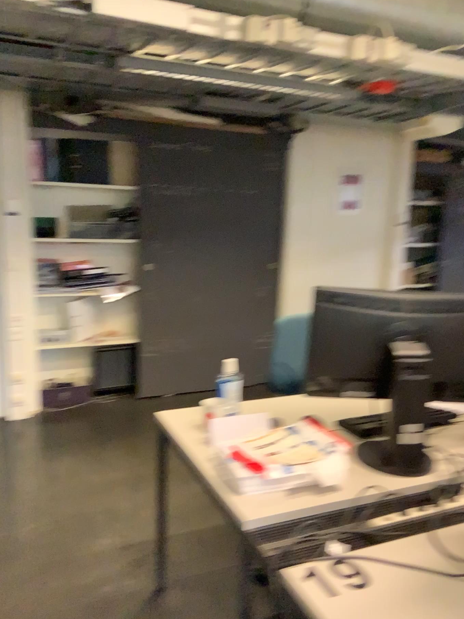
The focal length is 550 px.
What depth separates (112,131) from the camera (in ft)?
13.6

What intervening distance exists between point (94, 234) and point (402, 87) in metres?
2.41

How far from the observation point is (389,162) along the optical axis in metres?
4.94

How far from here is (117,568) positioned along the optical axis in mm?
2284

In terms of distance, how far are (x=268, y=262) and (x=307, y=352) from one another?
2.99 m

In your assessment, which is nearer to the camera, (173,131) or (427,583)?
(427,583)

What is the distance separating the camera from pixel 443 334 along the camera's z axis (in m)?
1.71

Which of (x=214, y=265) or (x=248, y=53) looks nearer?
(x=248, y=53)

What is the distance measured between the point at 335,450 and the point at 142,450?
206 centimetres

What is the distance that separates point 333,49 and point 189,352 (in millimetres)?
2763

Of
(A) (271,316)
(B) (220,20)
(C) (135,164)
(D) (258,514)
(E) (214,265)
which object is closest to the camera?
(D) (258,514)

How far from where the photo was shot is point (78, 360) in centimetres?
438

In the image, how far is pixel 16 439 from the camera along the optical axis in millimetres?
3502

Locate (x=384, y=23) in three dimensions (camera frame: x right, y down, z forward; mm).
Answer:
(705, -1322, 2525)

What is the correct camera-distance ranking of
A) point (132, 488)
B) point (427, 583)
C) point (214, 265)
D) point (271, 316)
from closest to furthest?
point (427, 583), point (132, 488), point (214, 265), point (271, 316)

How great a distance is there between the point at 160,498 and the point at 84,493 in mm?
845

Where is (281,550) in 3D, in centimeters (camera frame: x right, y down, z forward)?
(12, 58, 130)

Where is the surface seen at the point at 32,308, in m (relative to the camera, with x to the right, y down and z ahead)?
(-1.46, -0.01, 4.01)

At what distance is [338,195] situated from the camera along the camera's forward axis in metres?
4.77

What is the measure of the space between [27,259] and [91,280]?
548 mm

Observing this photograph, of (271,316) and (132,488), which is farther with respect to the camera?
(271,316)

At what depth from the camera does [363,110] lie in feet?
10.9

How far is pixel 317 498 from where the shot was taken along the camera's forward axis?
1481 mm
